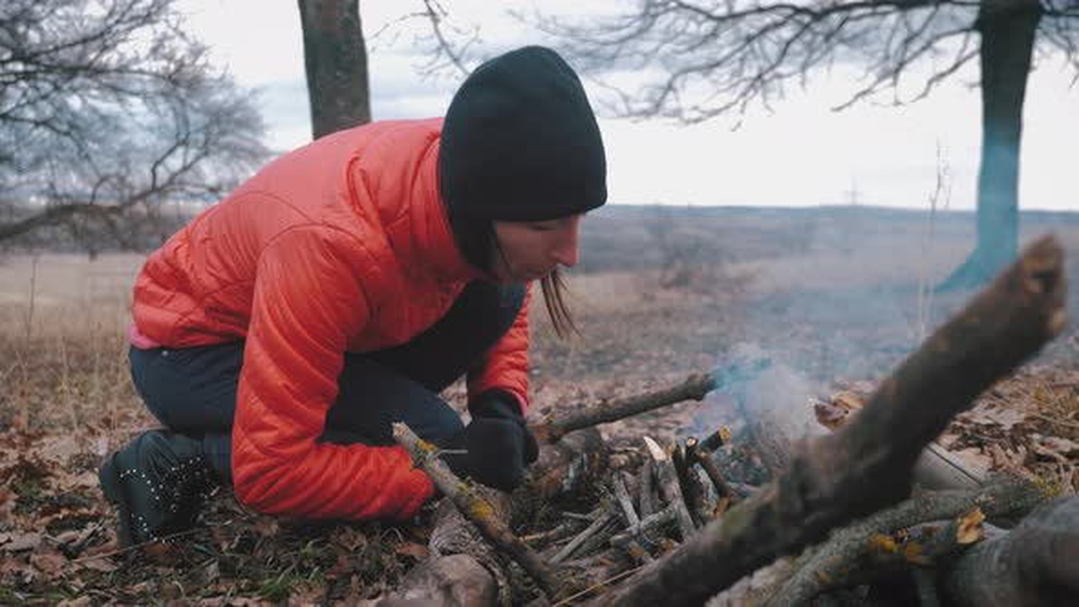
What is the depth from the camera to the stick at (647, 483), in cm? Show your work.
Opposite edges: (644, 459), (647, 516)
Physical span parallel to the image plane ≈ 18.2 cm
Span in pixels = √((647 − 644)² + (516 − 459)²) = 57 px
Focal length ≈ 800 px
Depth = focal length × physical span ÷ span in pixels = 800 × 18.2 ÷ 57 = 255.4 cm
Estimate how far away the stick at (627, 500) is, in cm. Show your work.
Opposite edges: (614, 474), (635, 526)
Physical span parallel to the image plane ≈ 17.4 cm
Span in pixels = √((635 − 614)² + (526 − 474)²) = 56 px
Depth = focal length × physical span ÷ span in pixels = 800 × 17.4 ÷ 56 = 248.6 cm
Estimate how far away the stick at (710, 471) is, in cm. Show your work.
Opposite edges: (690, 439), (735, 501)
Physical span parallel to the image plane ≈ 22.8 cm
Span in pixels = √((735 − 690)² + (501 − 439)²) = 77 px
Depth = focal length × physical span ÷ span in pixels = 800 × 22.8 ÷ 77 = 236.9 cm
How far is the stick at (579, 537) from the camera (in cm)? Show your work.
Opposite edges: (555, 562), (612, 513)
Physical span parallel to the image plane ≈ 22.8 cm
Span in pixels = √((612 − 555)² + (562 − 513)²) = 75 px
Depth = focal length × physical span ÷ span in pixels = 800 × 22.8 ÷ 75 = 243.2 cm
